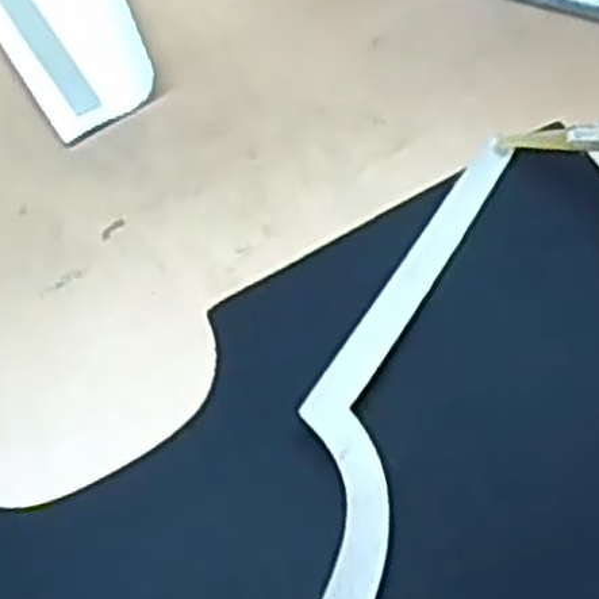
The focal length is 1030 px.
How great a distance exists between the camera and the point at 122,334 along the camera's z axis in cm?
40.5

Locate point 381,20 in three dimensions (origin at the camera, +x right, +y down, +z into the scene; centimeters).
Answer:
(3.8, -12.9, 47.1)

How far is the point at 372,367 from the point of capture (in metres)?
0.381

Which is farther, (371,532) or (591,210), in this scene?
(591,210)

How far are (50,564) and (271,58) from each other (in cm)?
23.3

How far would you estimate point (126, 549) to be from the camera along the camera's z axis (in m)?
0.367

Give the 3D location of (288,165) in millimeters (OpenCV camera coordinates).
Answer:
(-5, -57, 437)

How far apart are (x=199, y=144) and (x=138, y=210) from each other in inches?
1.59

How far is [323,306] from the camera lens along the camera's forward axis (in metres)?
0.398

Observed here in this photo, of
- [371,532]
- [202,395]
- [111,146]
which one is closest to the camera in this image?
[371,532]

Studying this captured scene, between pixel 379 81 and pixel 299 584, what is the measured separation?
223 millimetres

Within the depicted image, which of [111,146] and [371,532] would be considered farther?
[111,146]

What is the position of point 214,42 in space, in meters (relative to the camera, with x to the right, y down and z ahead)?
(-0.039, -0.117, 0.468)

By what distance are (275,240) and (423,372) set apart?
8.6 centimetres

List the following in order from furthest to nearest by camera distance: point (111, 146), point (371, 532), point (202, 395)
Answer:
point (111, 146) → point (202, 395) → point (371, 532)

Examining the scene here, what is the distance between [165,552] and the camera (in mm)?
366

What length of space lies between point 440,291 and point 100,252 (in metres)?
0.138

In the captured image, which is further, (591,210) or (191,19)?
(191,19)

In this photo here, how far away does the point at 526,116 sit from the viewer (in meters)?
0.441

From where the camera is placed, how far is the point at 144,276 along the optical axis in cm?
41.7

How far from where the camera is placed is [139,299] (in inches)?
16.25

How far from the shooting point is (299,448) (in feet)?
1.213
